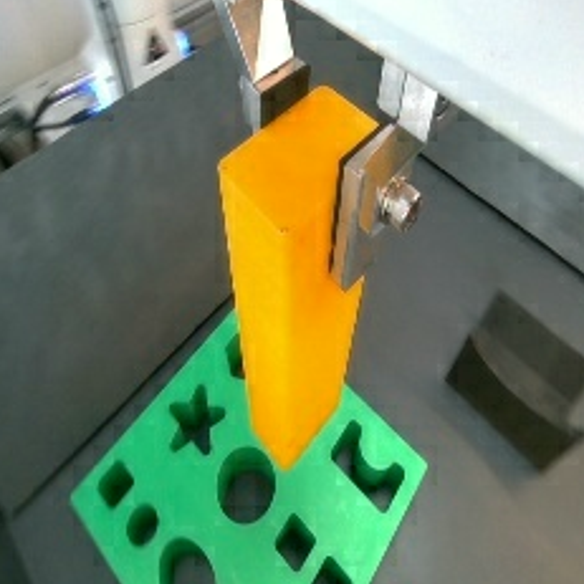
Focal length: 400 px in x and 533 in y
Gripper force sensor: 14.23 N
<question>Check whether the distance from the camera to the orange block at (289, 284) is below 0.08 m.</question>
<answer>no</answer>
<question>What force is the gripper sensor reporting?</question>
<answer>14.23 N</answer>
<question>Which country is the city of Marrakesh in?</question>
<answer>Morocco</answer>
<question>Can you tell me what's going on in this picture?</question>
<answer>A metal gripper holds a tall orange block above a green board with variously shaped cut-outs, with a dark block off to the right.</answer>
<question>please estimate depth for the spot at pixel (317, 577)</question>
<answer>approximately 0.346 m</answer>
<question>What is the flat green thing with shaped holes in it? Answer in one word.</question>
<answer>Board</answer>
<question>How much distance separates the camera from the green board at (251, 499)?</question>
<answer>approximately 0.384 m</answer>
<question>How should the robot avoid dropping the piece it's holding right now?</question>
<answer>Keep both jaws pressed firmly against its opposite sides and move it slowly.</answer>
